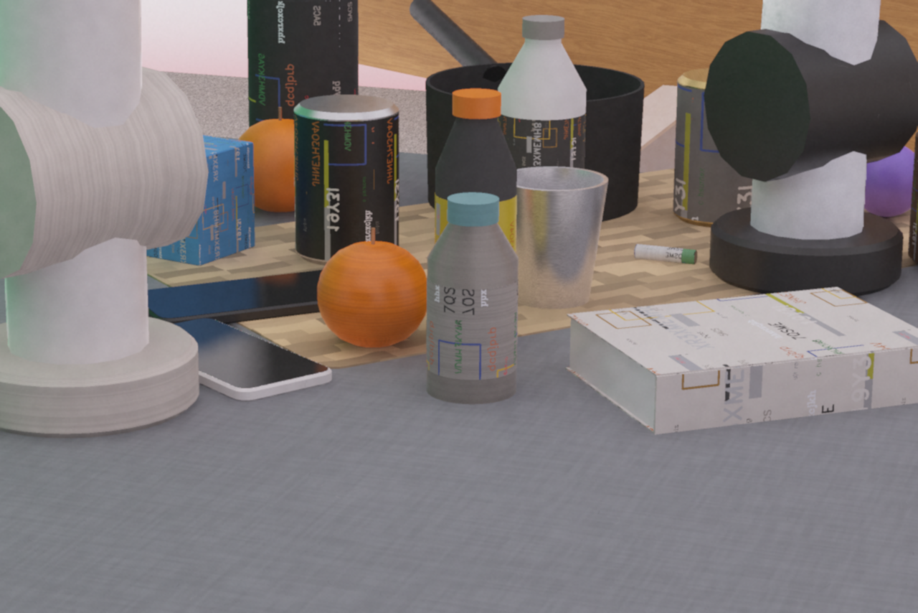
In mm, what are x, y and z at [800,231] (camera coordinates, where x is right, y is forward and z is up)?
(232, 1587, 51)

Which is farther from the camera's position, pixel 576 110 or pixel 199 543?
pixel 576 110

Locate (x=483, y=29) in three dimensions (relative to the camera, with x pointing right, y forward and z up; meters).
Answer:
(0.068, 6.568, 0.780)

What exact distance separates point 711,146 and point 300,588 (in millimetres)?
738

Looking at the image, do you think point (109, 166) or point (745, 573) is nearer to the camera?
point (745, 573)

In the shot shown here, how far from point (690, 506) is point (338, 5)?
2.398 feet

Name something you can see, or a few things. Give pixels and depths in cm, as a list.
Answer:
- phone [249,363]: 140.2 cm
- ball [890,184]: 176.4 cm

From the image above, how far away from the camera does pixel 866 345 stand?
1357mm

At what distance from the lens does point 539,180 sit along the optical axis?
5.176ft

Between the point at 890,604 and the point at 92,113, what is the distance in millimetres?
505

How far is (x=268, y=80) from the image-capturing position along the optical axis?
182.8 centimetres

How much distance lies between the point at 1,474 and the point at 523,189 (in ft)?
1.42

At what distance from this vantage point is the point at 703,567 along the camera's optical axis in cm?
112.5

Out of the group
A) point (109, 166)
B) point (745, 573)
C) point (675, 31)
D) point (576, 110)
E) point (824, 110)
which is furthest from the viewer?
point (675, 31)

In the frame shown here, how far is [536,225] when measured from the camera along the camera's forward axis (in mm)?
1524

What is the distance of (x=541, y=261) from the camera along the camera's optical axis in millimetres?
1533

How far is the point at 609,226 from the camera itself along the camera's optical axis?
1.76 metres

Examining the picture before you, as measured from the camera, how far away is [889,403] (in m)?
1.36
